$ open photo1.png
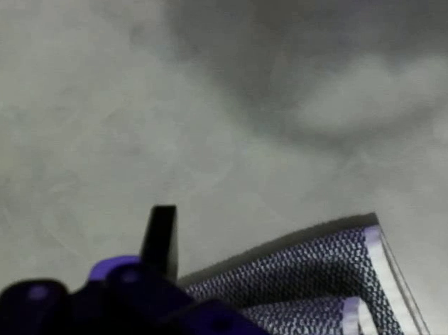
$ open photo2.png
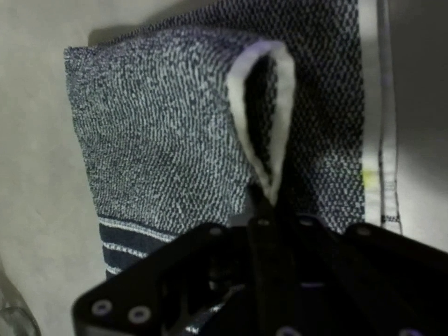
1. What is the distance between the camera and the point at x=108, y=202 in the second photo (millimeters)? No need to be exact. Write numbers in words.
Two hundred fifty-four millimetres.
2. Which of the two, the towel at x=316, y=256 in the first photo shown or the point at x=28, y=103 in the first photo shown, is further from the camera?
The point at x=28, y=103 in the first photo shown.
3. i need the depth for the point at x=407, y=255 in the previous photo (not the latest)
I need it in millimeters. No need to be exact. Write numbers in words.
Three hundred nine millimetres.
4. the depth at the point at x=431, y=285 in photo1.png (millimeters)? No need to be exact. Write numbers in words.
Three hundred six millimetres.
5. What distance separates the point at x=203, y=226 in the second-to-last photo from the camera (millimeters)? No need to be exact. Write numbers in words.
Three hundred thirty-three millimetres.
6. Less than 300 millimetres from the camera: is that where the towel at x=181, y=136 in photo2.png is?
Yes.
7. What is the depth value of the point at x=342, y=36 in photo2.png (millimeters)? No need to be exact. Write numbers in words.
One hundred forty-eight millimetres.
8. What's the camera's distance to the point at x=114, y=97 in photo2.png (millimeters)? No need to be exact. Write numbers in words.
Two hundred seven millimetres.
